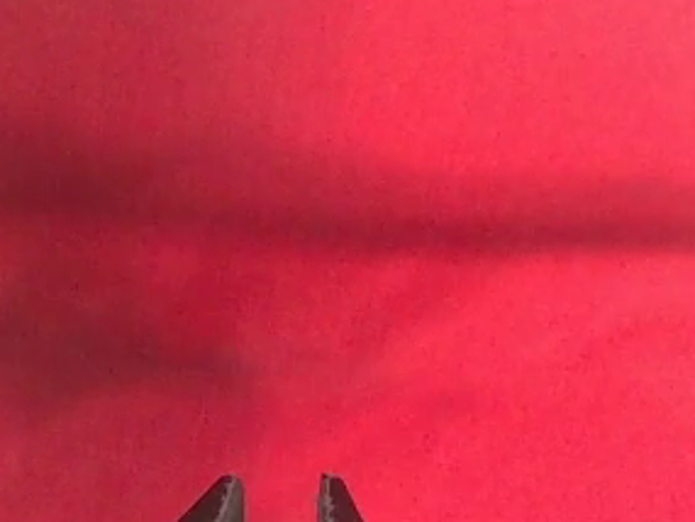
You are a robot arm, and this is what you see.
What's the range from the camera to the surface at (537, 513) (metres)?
That's 0.239 m.
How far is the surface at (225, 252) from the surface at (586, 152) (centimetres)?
Somewhere around 7.8 cm.
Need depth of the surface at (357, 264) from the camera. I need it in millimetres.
It's about 182 mm away.
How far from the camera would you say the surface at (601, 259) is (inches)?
Roughly 8.3 in.
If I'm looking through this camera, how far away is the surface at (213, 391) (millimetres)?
The camera is 178 mm from the surface at (213, 391).
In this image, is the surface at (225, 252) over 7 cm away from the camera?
Yep
